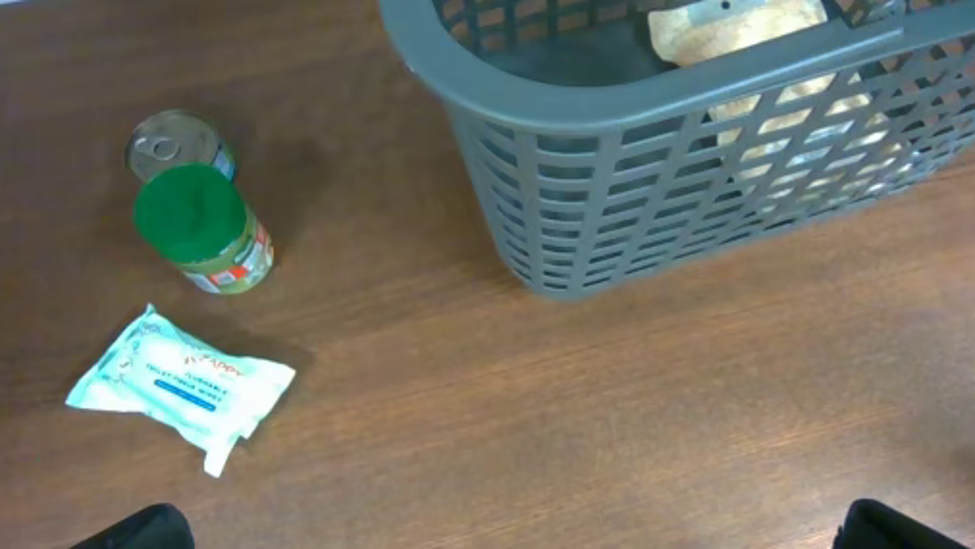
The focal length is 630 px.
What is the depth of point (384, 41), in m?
0.58
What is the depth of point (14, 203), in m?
0.51
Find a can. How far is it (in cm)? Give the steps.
Position in the image: (176, 141)
Edges: (128, 145), (224, 145)
Span in the image = 224 - 128 = 96 px
Real span ≈ 7.4 cm
Depth = focal length · real span / span in the image = 630 · 7.4 / 96 = 48.6 cm
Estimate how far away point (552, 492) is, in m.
0.43
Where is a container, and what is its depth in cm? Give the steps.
Position in the image: (197, 222)
Edges: (173, 263), (240, 196)
Span in the image = √((240 - 173)² + (263 - 196)²) = 95 px
Real span ≈ 6.2 cm
Depth = focal length · real span / span in the image = 630 · 6.2 / 95 = 41.1 cm
